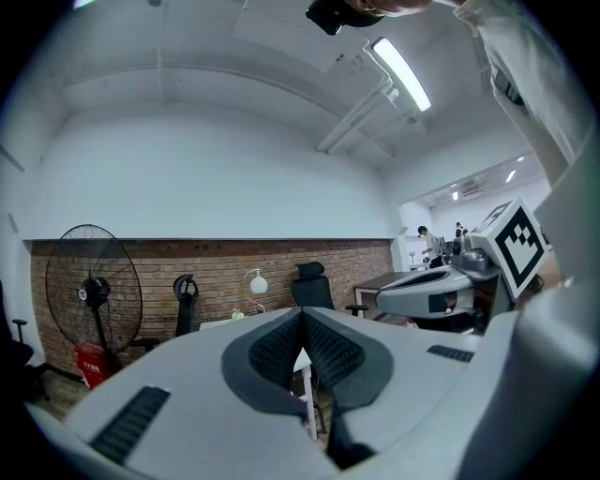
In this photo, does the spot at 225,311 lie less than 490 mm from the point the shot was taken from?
No
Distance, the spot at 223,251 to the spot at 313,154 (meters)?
About 1.695 m
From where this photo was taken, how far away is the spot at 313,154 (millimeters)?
About 1803 mm
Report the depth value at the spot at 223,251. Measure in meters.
About 1.147 m
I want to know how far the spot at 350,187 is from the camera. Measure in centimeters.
About 208.1 cm
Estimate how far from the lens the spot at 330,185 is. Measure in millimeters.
About 1835 mm
